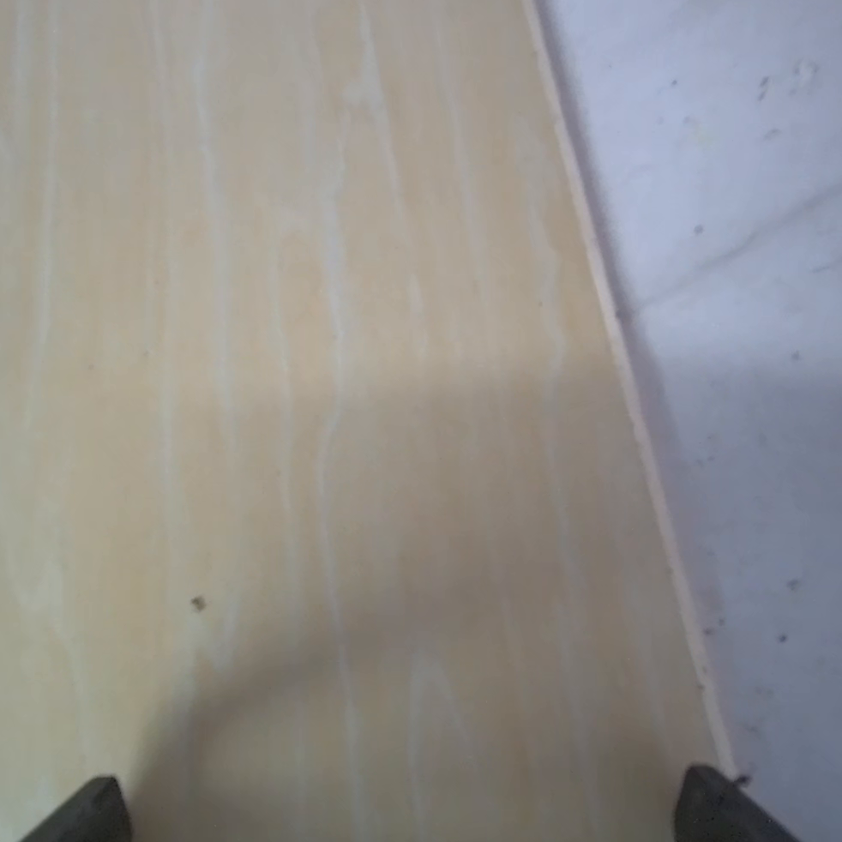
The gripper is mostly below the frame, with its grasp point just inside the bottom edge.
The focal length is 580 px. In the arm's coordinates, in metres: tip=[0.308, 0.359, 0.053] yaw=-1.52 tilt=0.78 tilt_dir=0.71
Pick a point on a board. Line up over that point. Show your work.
Board: pixel (205, 330)
Spot straight below the gripper: (410, 798)
Offset right in the picture ≈ -0.034 m
Offset up in the picture ≈ 0.078 m
Picture right, in the arm's axes = (cos(yaw), sin(yaw)) = (cos(-1.52), sin(-1.52)) = (0.051, -0.999)
Picture up, in the arm's axes = (-sin(yaw), cos(yaw)) = (0.999, 0.051)
Move = offset right × picture right + offset up × picture up = -0.034 × (0.051, -0.999) + 0.078 × (0.999, 0.051) = (0.076, 0.038) m
Target = tip + move = (0.308, 0.359) + (0.076, 0.038) = (0.384, 0.397) m
Distance to move = √(0.076² + 0.038²) = 0.085 m
Lined up already (within 0.02 m)? 0.085 ≥ 0.02, so no
